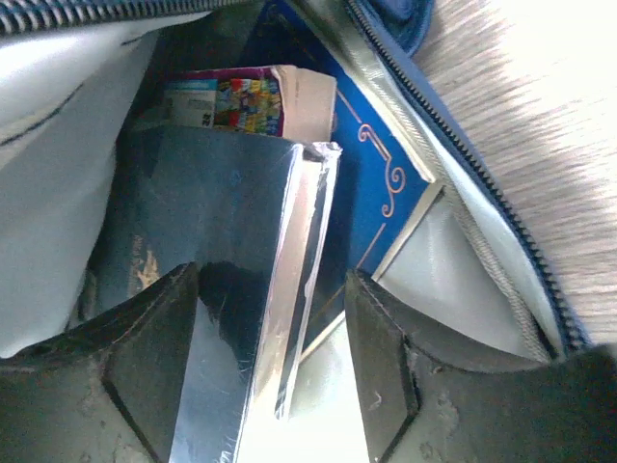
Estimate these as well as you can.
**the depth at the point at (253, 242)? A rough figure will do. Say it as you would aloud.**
five inches

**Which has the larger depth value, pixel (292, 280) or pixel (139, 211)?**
pixel (139, 211)

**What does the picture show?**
Two dark gripper fingers reach into an open zippered bag holding a dark book, a blue item with gold decoration and a colorful item.

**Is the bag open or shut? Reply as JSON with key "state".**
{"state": "open"}

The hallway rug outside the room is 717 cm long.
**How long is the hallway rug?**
The hallway rug is 717 cm long.

